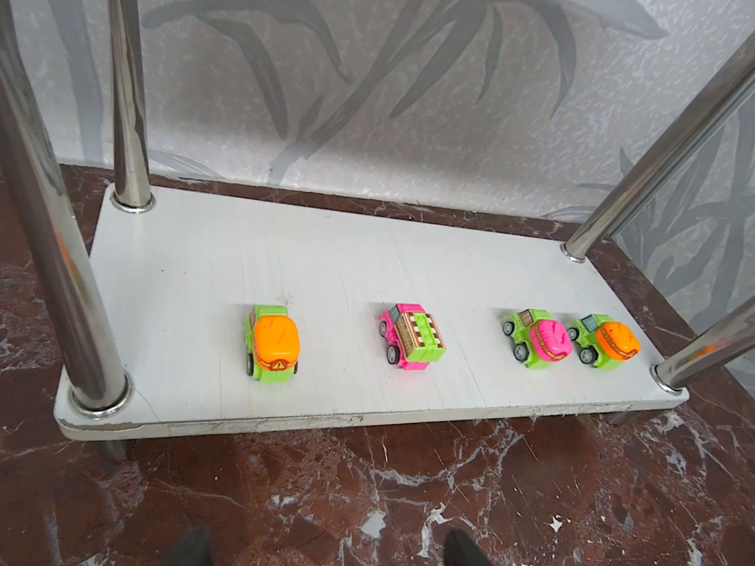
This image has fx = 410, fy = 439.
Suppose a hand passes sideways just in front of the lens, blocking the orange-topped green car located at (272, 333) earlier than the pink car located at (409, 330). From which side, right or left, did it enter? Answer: left
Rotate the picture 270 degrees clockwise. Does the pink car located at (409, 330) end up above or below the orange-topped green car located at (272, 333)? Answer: above
